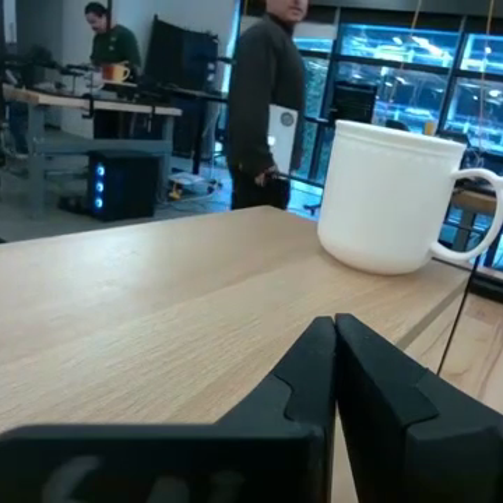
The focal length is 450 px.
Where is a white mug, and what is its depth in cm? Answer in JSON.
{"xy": [394, 173], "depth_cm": 26.2}
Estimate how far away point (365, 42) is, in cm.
447.8
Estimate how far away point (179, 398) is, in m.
0.154
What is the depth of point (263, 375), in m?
0.179
